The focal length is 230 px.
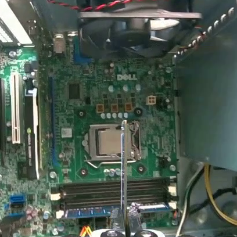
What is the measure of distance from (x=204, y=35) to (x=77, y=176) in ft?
0.718

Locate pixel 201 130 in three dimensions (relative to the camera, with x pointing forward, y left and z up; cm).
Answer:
(26.0, -9.2, -1.3)

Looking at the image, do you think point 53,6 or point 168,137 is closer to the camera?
point 53,6

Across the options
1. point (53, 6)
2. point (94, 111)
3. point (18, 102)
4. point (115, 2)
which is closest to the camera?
point (115, 2)

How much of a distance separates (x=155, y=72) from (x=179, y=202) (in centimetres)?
17.9

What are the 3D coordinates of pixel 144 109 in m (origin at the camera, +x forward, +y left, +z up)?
(0.309, -0.034, 0.012)

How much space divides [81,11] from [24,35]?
13.1 centimetres

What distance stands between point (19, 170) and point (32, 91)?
114 mm

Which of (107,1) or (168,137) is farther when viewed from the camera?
(168,137)

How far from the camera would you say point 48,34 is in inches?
10.31

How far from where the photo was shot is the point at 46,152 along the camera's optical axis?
0.788 ft

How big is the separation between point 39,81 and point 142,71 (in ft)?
0.465

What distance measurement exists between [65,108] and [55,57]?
0.067 m

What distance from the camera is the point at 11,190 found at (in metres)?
0.278

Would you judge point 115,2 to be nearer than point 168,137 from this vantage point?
Yes

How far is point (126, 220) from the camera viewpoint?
0.138 metres

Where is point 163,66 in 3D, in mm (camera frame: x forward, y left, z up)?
(316, -61, 70)

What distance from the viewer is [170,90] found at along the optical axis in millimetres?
315

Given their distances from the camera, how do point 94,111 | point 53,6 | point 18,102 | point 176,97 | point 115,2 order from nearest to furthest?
point 115,2 < point 53,6 < point 18,102 < point 94,111 < point 176,97

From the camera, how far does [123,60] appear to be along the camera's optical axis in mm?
309

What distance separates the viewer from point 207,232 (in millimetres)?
316

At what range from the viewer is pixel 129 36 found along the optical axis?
0.204 m

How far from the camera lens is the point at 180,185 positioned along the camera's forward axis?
0.317 m
